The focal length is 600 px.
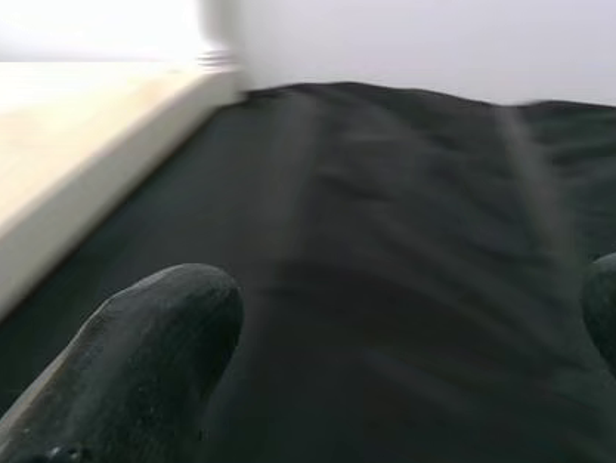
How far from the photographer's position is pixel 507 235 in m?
0.308

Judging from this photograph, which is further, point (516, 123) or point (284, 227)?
point (516, 123)

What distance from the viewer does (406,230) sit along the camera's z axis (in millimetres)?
315

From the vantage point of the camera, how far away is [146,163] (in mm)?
404

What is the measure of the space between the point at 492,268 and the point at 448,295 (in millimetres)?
34

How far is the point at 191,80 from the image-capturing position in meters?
0.506

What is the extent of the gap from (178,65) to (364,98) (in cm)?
17.4

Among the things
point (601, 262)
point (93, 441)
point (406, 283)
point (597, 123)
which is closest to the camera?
point (93, 441)

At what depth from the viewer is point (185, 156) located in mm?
440

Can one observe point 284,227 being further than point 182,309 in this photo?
Yes

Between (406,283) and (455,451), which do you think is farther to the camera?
(406,283)

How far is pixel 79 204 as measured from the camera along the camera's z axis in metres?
0.325

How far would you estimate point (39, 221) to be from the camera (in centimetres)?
29.2

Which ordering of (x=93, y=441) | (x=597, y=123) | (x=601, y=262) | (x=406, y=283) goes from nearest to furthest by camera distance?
1. (x=93, y=441)
2. (x=601, y=262)
3. (x=406, y=283)
4. (x=597, y=123)

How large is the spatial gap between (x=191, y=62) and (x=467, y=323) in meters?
0.399

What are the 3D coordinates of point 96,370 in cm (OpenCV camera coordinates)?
(-2.3, 1.5, 6.8)

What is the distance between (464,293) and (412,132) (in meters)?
0.213

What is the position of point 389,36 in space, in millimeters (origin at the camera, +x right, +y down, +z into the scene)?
(71, -169, 510)

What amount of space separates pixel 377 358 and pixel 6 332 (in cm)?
15.0

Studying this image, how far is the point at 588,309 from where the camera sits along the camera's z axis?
0.310 feet

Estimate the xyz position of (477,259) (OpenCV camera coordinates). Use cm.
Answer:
(8.3, 1.4, 28.5)

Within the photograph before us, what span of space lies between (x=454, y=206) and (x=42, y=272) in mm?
216

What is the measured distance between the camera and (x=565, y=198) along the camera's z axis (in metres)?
0.341
